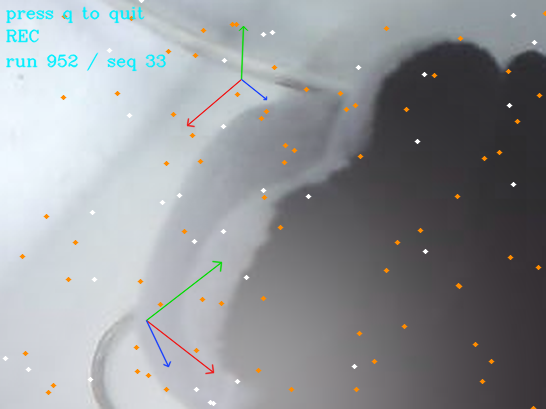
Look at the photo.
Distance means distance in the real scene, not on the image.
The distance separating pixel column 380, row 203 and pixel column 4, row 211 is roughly 11 centimetres.
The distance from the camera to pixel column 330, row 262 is 10 centimetres.
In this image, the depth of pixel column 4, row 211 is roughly 19 centimetres.
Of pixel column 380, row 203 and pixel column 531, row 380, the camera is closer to pixel column 380, row 203.
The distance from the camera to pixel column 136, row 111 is 18 centimetres.
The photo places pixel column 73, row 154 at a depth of 19 centimetres.
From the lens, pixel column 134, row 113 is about 18 centimetres away.
